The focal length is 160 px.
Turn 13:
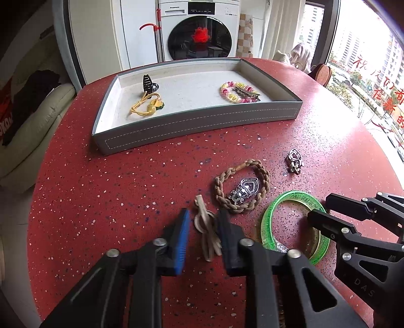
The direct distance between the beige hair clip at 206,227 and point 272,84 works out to 27.3 centimetres.
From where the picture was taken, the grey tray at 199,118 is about 16.8 centimetres away.
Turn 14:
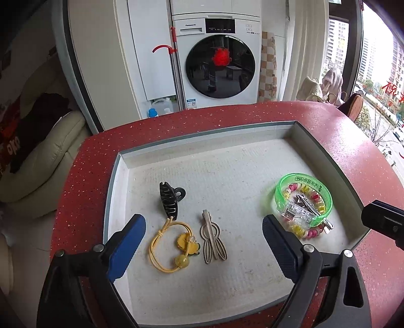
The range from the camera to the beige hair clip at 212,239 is 14.7 centimetres.
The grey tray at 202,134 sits 21.3 centimetres from the camera.
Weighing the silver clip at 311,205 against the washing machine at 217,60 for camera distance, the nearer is the silver clip.
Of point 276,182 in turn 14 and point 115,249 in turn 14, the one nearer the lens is point 115,249 in turn 14.
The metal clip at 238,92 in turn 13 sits 24.1 centimetres from the camera.
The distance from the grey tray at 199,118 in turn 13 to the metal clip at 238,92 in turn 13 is 12.6 centimetres.
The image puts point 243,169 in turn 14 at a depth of 20.6 centimetres.
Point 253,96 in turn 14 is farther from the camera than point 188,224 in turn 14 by 94.2 centimetres.
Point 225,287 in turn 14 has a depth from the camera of 11.7 centimetres.
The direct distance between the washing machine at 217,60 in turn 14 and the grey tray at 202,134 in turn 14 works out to 95.8 centimetres.
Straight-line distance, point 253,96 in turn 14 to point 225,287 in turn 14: 128.4 centimetres.
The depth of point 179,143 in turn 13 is 17.7 centimetres.
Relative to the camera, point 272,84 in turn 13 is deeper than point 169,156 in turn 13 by 7.1 centimetres.
